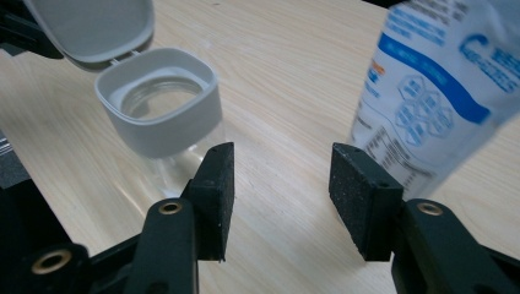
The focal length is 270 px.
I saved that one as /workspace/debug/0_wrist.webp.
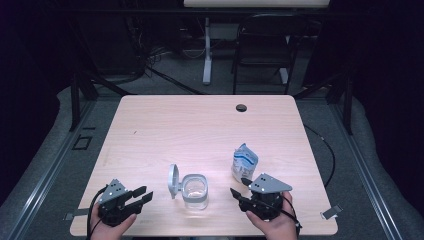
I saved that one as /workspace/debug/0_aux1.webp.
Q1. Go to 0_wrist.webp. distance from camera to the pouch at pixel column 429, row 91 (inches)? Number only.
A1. 5

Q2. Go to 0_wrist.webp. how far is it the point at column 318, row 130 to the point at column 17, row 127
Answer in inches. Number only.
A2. 13

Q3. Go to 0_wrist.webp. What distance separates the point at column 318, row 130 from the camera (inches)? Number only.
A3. 12

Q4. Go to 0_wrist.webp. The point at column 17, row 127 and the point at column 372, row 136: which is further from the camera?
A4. point at column 17, row 127

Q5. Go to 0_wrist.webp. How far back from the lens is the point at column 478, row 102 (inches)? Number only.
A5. 4

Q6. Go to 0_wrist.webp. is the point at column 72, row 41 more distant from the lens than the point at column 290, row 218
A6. no

